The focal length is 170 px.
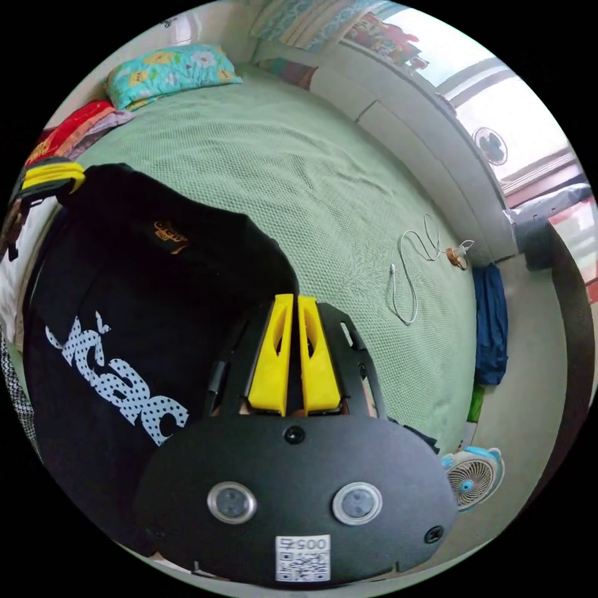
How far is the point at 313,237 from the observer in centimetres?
28.5

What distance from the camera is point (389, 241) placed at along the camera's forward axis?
39.8 cm

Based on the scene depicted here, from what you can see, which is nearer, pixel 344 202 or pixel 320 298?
pixel 320 298

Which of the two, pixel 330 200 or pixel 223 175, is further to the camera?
pixel 330 200

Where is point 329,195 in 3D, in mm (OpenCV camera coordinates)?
(62, -233, 340)

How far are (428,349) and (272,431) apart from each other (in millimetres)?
475

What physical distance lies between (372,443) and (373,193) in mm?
568

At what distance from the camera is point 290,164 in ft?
1.001

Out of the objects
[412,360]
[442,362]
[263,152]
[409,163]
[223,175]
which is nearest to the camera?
[223,175]

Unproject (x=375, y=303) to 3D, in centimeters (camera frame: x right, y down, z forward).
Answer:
(14.2, 0.1, 31.5)

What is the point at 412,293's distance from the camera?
0.389 metres

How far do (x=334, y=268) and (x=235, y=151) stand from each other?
30.6cm

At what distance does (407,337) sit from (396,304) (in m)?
0.078

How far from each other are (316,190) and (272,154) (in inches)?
4.95

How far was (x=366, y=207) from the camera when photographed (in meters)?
0.395

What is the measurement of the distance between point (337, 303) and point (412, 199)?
65.4 centimetres

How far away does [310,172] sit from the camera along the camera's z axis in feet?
1.075

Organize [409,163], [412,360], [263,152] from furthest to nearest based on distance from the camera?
1. [409,163]
2. [412,360]
3. [263,152]

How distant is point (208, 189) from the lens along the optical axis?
21.9cm

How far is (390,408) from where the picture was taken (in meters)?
0.271

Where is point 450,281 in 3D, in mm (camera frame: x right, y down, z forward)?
(585, -80, 532)

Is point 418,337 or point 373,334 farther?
point 418,337

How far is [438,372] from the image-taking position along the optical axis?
1.239ft
